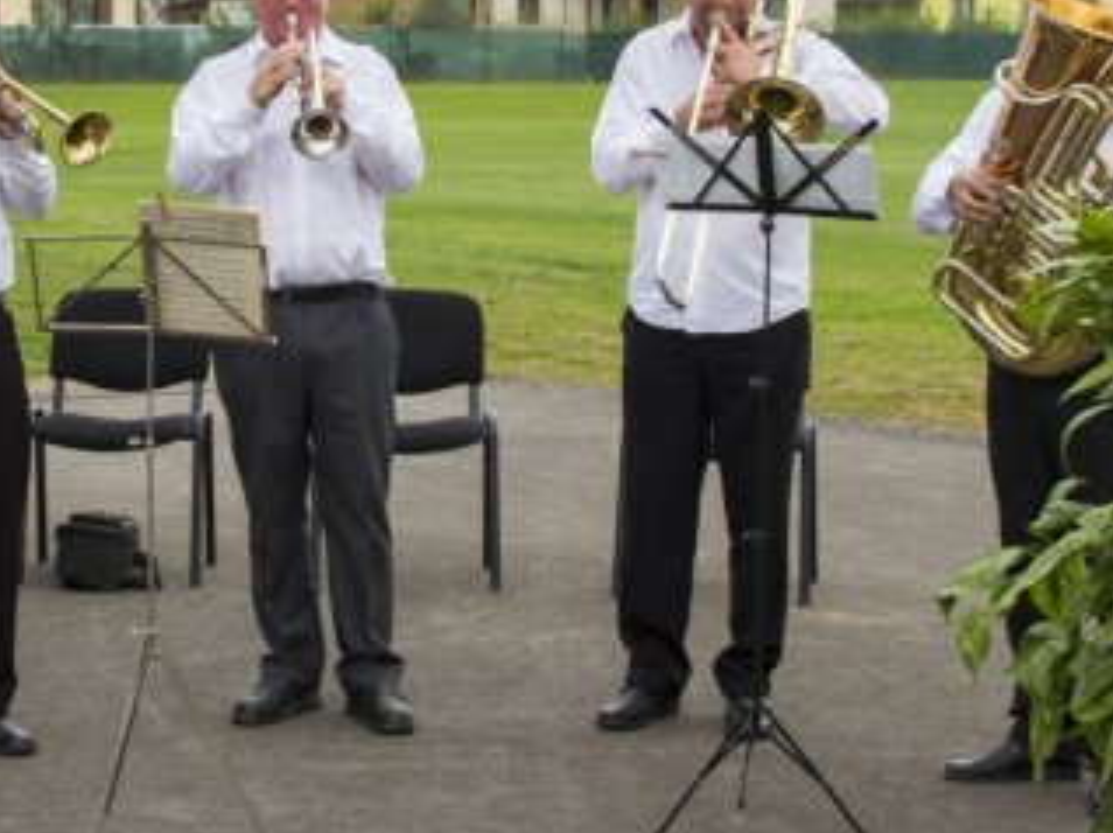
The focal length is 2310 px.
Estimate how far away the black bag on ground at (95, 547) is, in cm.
751.6
